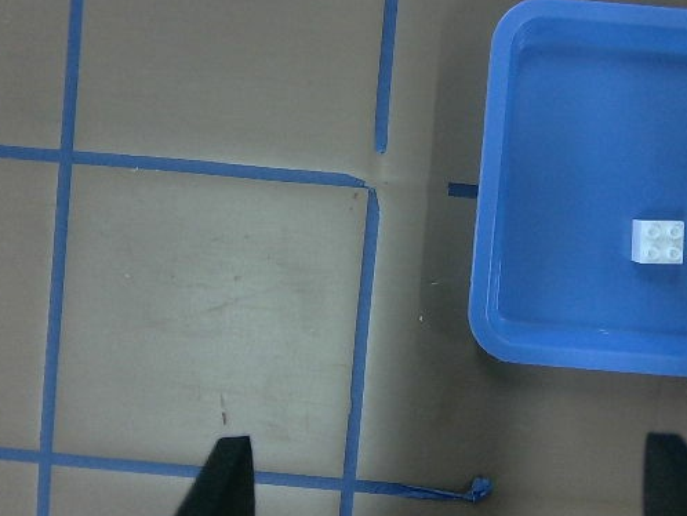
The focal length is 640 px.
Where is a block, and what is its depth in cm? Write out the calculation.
Location: (657, 240)
Endpoints: (632, 242), (683, 242)
Span in pixels = 683 − 632 = 51 px
Actual span ≈ 3.7 cm
Depth = focal length × actual span / span in pixels = 640 × 3.7 / 51 = 46.4 cm
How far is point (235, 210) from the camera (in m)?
0.500
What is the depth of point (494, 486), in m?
0.507
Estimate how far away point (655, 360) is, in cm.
47.0
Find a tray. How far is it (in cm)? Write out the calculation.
Location: (633, 112)
Endpoints: (644, 371), (673, 8)
Span in pixels = √((673 − 644)² + (371 − 8)²) = 364 px
Actual span ≈ 26.5 cm
Depth = focal length × actual span / span in pixels = 640 × 26.5 / 364 = 46.6 cm
